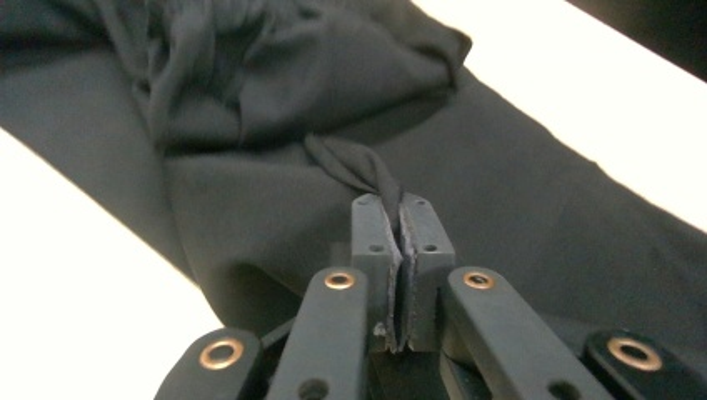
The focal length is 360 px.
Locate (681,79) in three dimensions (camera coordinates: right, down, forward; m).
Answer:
(0.368, -0.136, 0.404)

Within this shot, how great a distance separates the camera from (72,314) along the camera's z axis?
0.484ft

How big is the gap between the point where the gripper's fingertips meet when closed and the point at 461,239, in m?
0.107

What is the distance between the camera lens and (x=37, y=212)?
0.166 m

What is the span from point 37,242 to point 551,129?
13.26 inches

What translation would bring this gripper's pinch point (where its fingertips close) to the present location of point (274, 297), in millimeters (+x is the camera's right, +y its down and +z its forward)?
(-45, 36, 47)

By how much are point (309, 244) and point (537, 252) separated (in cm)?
14.3

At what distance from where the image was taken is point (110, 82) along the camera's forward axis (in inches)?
7.74

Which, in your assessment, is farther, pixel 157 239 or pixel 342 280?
pixel 157 239

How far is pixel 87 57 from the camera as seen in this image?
205mm

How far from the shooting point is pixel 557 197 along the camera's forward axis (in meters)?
0.238

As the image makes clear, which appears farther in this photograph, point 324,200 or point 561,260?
point 561,260

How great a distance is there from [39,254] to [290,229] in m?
0.114

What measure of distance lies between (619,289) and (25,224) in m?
0.307

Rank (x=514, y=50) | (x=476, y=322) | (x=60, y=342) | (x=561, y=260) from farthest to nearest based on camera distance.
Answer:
1. (x=514, y=50)
2. (x=561, y=260)
3. (x=60, y=342)
4. (x=476, y=322)

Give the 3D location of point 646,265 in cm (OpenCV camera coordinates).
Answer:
(17.7, 4.0, 21.7)

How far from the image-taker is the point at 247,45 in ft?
0.583

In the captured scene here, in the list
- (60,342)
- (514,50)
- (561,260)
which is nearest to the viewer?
(60,342)

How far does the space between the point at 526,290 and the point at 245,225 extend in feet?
0.497

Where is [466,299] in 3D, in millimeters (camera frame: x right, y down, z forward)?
(21, 18, 68)

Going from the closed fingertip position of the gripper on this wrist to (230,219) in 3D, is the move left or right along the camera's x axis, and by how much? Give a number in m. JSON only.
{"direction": "left", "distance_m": 0.060}

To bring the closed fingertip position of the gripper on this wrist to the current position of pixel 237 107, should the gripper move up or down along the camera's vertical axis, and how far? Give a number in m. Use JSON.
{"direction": "up", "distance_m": 0.053}

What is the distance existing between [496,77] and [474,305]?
30.4 centimetres

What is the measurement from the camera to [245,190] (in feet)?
0.512

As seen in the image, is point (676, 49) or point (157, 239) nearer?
point (157, 239)

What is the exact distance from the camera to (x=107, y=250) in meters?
0.162

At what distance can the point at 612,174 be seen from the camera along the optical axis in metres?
0.273
